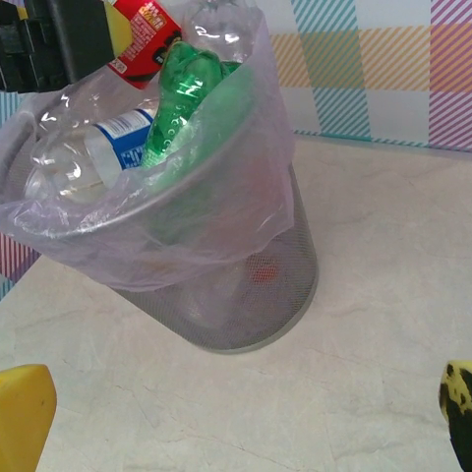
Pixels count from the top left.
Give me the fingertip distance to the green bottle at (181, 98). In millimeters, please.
The fingertips are 199mm from the green bottle at (181, 98).

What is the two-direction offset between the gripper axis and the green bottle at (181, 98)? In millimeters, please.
To line the gripper up with the green bottle at (181, 98) in its own frame, it should move 40mm to the left and 43mm up.

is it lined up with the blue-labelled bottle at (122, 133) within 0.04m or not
nope

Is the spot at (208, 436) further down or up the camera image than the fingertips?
The spot at (208, 436) is further down in the camera image.

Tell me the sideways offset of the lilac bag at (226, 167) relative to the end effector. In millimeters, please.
My estimate is 11mm to the left.

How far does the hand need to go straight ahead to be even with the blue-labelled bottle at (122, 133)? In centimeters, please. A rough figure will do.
Approximately 22cm.

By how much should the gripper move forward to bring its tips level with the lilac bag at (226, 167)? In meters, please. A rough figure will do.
0.17m more.

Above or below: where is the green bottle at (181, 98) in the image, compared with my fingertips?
In the image, the green bottle at (181, 98) is above the fingertips.

